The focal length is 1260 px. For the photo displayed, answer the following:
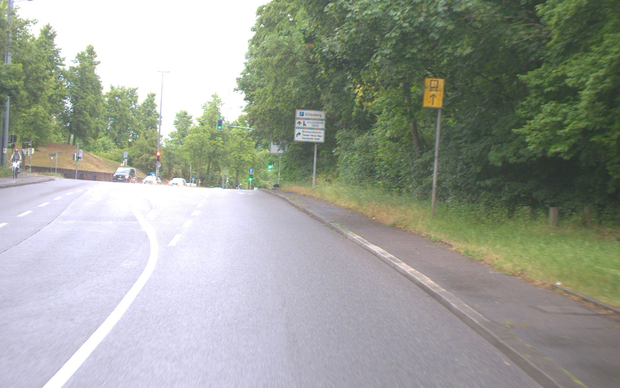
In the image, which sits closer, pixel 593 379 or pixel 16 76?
pixel 593 379

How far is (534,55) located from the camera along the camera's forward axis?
25.9 metres

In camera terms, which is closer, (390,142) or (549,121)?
(549,121)

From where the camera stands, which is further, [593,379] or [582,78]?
[582,78]

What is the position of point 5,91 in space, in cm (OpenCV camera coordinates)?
(-1888, -629, 7813)

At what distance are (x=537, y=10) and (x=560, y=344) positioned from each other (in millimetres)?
17747

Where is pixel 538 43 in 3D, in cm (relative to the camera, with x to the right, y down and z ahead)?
(470, -309, 2602)

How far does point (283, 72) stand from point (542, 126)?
127 ft

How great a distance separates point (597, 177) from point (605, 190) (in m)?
0.60

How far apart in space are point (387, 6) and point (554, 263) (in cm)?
1061

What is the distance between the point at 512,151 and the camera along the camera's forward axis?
2640 centimetres

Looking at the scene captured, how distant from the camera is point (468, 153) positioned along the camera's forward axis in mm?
29773

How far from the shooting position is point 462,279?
15328mm

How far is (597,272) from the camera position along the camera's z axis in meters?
15.6

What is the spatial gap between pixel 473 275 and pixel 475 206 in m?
12.4

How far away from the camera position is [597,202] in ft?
85.0

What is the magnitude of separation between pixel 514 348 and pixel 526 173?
18.5 meters

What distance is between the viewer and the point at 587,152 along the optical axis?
2830 cm

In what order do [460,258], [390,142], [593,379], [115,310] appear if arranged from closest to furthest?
[593,379] → [115,310] → [460,258] → [390,142]

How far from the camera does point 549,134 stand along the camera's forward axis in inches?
924

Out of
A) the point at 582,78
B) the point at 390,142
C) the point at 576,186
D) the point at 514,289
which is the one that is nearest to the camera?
the point at 514,289

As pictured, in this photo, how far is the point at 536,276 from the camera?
1586cm

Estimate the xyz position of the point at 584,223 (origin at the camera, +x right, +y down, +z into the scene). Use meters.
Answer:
(5.38, 0.58, 24.75)
